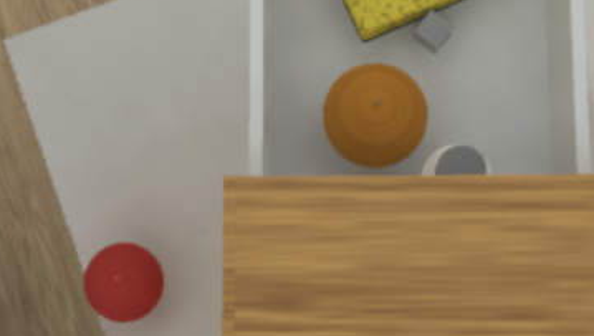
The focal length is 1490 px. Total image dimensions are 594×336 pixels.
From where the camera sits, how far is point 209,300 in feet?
4.66

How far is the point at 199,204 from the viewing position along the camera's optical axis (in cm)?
143.7

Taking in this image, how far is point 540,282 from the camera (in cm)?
83.9

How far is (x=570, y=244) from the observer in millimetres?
843

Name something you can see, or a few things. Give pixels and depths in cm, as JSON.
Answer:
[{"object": "block", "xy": [432, 32], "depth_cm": 99.1}]

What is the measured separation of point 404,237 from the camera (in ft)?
2.78

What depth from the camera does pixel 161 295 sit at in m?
1.39

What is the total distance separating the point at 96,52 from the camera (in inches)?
57.73

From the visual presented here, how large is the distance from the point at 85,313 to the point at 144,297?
734 mm

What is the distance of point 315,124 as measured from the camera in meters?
1.00

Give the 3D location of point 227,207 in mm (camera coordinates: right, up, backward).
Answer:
(-40, -23, -852)

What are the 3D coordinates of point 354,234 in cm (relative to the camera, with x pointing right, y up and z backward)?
(3.3, -3.8, -84.7)
